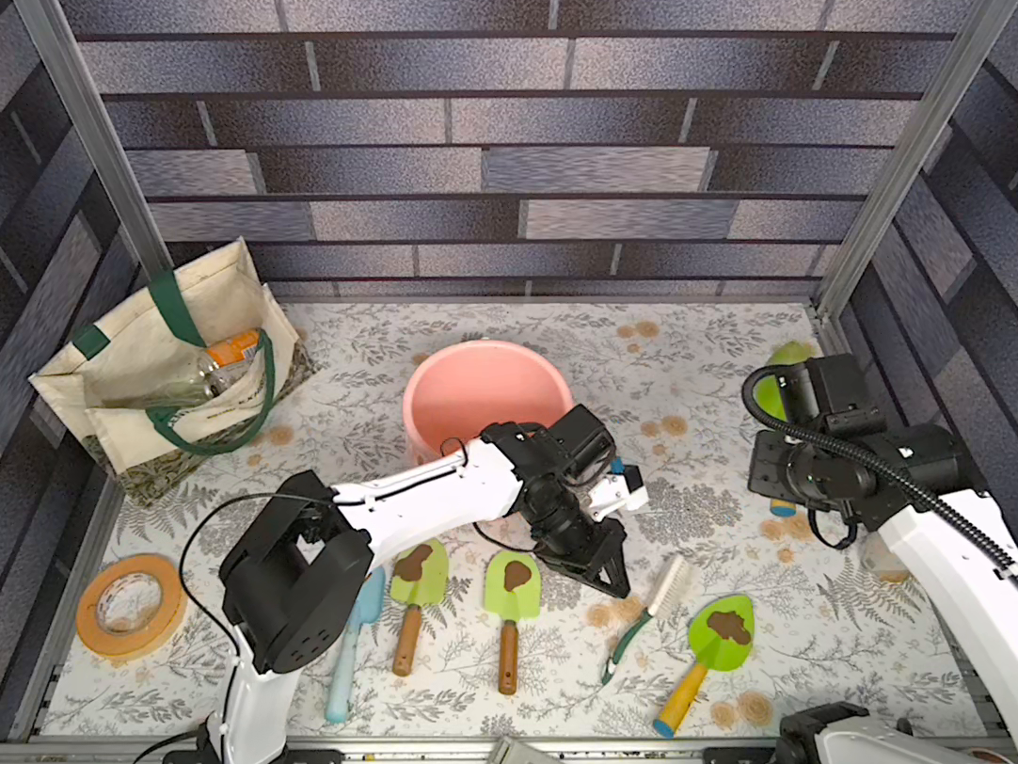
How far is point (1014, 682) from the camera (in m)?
0.43
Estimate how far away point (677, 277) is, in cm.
125.0
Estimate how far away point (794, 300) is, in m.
1.26
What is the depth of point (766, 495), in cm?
68.2
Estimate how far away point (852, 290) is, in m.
1.22
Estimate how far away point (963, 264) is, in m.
0.93
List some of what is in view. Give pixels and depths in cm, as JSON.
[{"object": "blue trowel with soil", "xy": [346, 654], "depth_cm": 83.8}]
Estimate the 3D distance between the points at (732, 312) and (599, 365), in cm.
28.0
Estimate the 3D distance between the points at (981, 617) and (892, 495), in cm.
8.9
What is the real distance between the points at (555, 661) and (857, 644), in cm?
38.1
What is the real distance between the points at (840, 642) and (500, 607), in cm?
43.0
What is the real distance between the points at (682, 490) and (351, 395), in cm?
53.2
